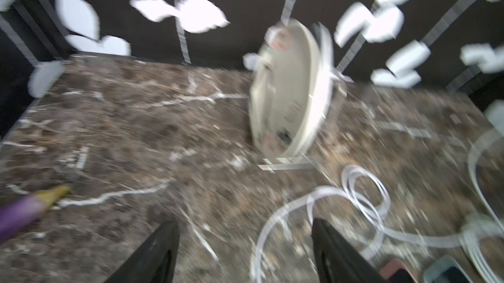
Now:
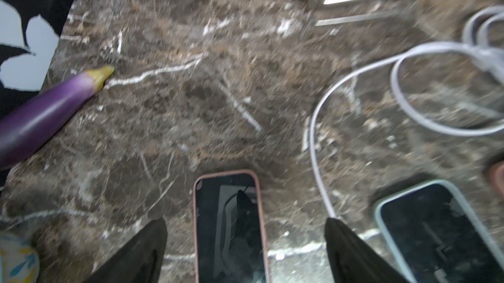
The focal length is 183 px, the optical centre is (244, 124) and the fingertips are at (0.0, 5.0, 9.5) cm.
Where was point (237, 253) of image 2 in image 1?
out of view
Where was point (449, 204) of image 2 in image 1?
out of view
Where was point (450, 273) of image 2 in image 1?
out of view
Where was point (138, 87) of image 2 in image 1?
[96, 210]
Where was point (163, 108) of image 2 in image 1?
[121, 236]
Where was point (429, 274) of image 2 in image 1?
out of view
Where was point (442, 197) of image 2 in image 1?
out of view
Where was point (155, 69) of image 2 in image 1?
[118, 190]
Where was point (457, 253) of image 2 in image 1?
out of view
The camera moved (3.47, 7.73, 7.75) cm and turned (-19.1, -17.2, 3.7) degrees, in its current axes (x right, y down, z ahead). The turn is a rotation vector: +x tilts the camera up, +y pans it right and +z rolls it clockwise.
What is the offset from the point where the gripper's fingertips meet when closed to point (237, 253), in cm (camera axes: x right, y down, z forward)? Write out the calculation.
In image 1: out of view, so can't triangulate
Depth ≈ 18.8 cm
Right of the camera ≈ -0.7 cm
Down from the camera ≈ 12.5 cm
Offset = (right, down, depth) - fingertips = (-0.7, 12.5, 18.8) - (0.0, 5.0, 9.5) = (-0.7, 7.5, 9.3) cm
Would closing now pinch that exact spot? no
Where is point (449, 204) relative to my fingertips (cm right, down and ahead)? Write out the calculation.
In image 1: out of view, so can't triangulate
Depth ≈ 16.6 cm
Right of the camera ≈ 18.8 cm
Down from the camera ≈ 6.9 cm
Offset = (right, down, depth) - fingertips = (18.8, 6.9, 16.6) - (0.0, 5.0, 9.5) = (18.8, 1.9, 7.1) cm
Would closing now pinch that exact spot? no
